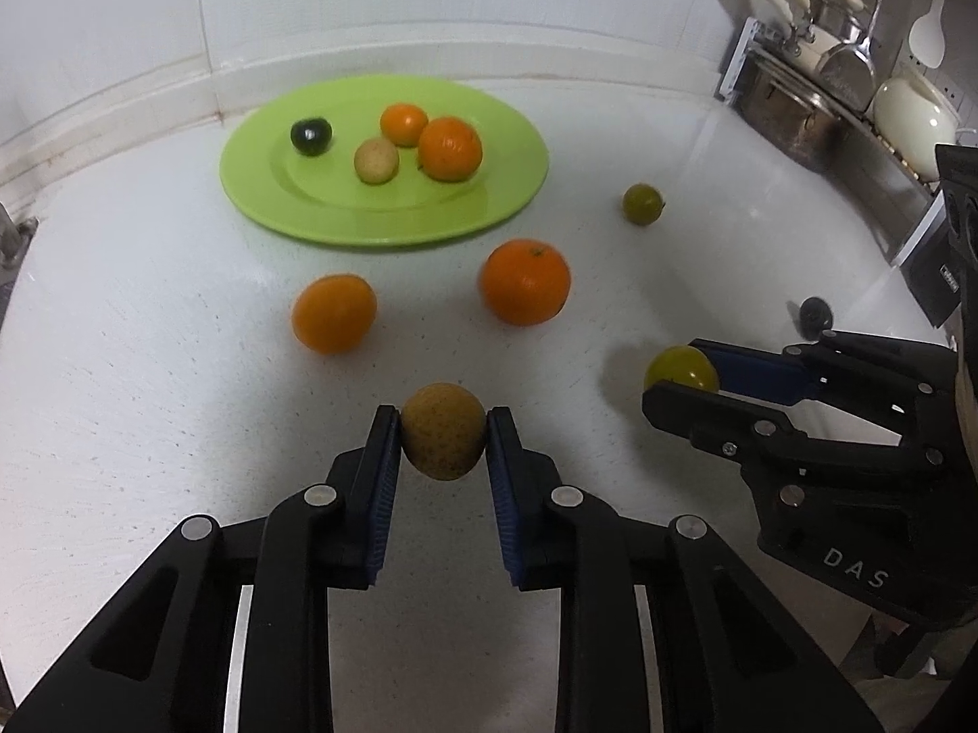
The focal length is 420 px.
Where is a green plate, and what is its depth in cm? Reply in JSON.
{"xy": [306, 197], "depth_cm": 22.8}
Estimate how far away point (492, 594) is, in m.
0.12
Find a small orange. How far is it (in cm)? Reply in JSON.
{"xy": [524, 283], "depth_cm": 17.4}
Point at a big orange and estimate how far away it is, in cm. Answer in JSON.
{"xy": [449, 146], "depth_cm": 22.7}
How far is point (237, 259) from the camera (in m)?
0.21
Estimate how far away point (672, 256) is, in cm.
23.8
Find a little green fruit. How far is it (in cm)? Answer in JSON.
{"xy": [644, 203], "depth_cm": 23.8}
